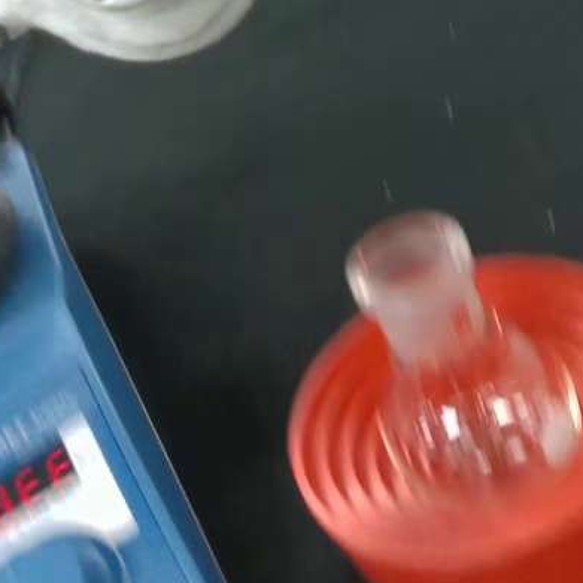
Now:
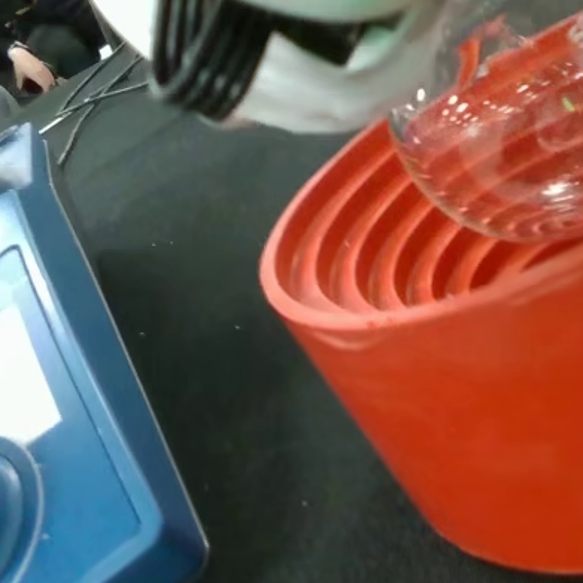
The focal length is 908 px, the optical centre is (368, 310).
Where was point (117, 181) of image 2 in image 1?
[80, 148]
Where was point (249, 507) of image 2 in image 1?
[253, 561]
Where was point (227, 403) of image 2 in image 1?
[225, 457]
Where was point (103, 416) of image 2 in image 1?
[167, 525]
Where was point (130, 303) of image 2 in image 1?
[121, 318]
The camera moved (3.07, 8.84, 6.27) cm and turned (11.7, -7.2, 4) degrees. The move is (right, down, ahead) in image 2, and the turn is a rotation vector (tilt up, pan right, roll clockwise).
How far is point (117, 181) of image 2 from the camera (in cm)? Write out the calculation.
Match in image 1: (80, 148)
Lens distortion: small
Without the rotation = (80, 148) rotated by (-11.7, 7.2, -4) degrees = (201, 353)
Disparity in y = 353 - 181 = 172 px
Pixels from centre = 353 - 310 = 43 px
Depth = (focal length * move down - pixels from centre * move ahead) / disparity = (908 * 8.84 - 43 * 6.27) / 172 = (8026.72 - 269.61) / 172 = 7757.11 / 172 = 45.1 cm
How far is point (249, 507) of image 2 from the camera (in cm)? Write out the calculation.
Match in image 1: (253, 561)
Lens distortion: small
Without the rotation = (253, 561) rotated by (-11.7, 7.2, -4) degrees = (389, 777)
Disparity in y = 777 - 507 = 270 px
Pixels from centre = 777 - 310 = 467 px
Depth = (focal length * move down - pixels from centre * move ahead) / disparity = (908 * 8.84 - 467 * 6.27) / 270 = (8026.72 - 2928.09) / 270 = 5098.63 / 270 = 18.9 cm
